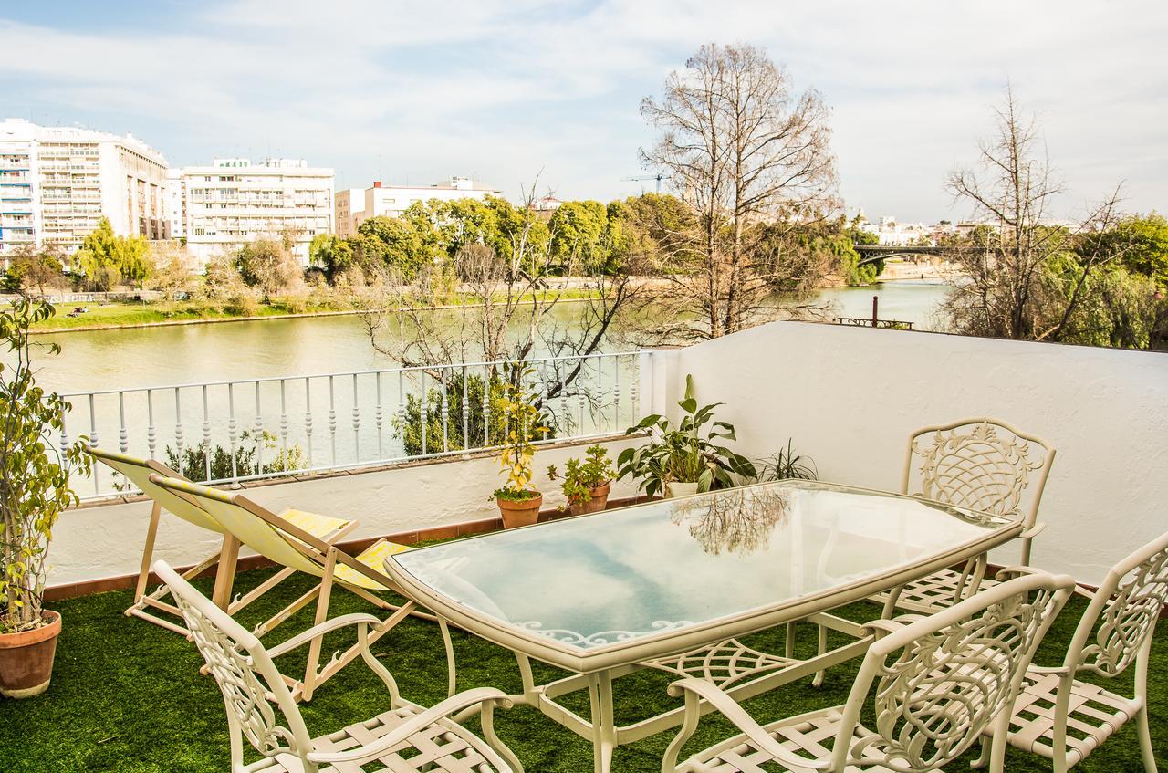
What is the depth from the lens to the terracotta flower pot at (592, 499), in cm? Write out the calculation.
Edge pixels: (568, 508), (611, 487)
True size parallel to the image plane: about 27.9 cm
Size in the image = sqrt((611 - 568)^2 + (508 - 487)^2) = 48 px
Focal length: about 900 px
Distance = focal length * true size / size in the image = 900 * 27.9 / 48 = 523.1 cm
